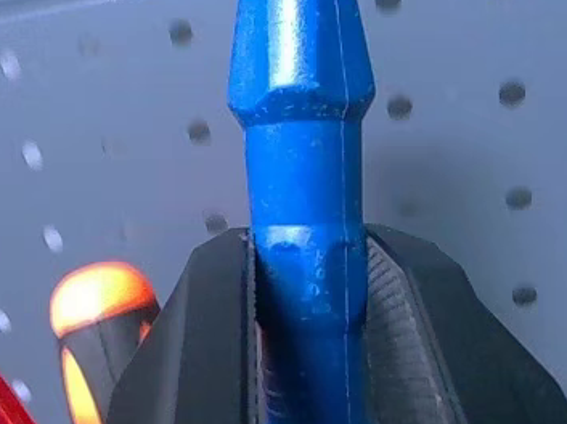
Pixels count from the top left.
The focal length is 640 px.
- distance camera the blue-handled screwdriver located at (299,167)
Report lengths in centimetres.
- 8.8cm
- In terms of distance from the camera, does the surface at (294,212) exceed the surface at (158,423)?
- Yes
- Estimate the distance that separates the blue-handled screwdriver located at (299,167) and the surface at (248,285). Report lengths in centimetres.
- 1.9cm
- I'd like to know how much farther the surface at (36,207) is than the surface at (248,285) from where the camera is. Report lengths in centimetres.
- 10.3cm
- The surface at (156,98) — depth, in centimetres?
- 17.0cm
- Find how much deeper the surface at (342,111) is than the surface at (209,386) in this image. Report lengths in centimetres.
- 2.4cm
